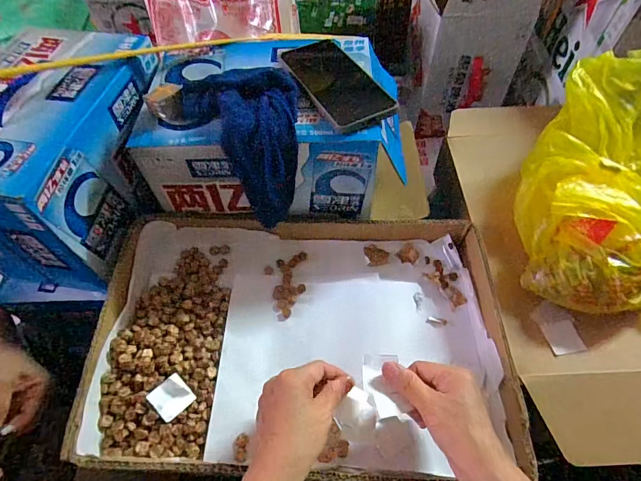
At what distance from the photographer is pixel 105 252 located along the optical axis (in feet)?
1.529

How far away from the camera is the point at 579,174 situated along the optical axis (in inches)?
17.86

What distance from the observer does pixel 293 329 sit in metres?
0.485

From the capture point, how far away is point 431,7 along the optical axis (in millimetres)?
715

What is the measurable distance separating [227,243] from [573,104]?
18.80 inches

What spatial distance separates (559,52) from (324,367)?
79.9cm

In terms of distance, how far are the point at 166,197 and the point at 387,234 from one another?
0.952 feet

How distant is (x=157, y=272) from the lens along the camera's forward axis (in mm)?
510

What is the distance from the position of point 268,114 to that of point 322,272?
0.214m

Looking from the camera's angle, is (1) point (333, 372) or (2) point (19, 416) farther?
(2) point (19, 416)

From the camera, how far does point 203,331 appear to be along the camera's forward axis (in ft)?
1.497

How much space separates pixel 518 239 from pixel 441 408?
0.262 m

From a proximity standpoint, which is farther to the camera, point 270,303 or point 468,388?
point 270,303

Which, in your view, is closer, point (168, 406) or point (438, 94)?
point (168, 406)

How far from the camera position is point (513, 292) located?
457mm

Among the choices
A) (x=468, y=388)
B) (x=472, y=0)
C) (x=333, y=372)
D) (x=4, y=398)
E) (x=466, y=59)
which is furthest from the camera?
(x=466, y=59)

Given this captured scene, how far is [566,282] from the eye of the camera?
420mm

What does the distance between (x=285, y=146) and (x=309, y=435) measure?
0.922 ft

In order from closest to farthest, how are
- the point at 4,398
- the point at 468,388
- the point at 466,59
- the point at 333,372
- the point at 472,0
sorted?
the point at 468,388, the point at 333,372, the point at 4,398, the point at 472,0, the point at 466,59

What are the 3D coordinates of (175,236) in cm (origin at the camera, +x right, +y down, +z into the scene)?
(-20.1, -0.5, 54.6)

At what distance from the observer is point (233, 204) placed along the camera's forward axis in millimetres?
491

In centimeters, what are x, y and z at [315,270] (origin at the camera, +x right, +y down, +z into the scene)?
(-0.7, 4.0, 52.6)

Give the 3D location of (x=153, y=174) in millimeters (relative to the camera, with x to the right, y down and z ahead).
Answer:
(-193, -76, 456)
